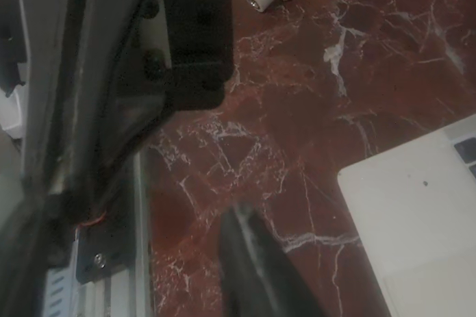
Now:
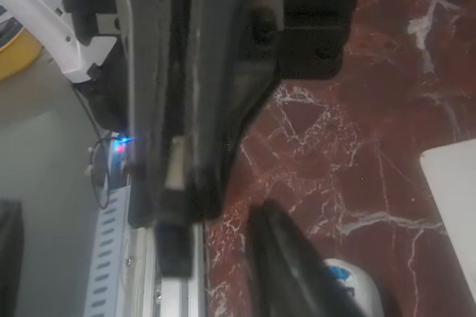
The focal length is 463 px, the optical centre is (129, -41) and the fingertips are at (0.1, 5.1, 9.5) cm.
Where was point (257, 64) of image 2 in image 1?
[149, 97]
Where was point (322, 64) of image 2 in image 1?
[208, 94]
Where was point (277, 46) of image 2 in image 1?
[167, 81]
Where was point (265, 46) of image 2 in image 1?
[156, 82]
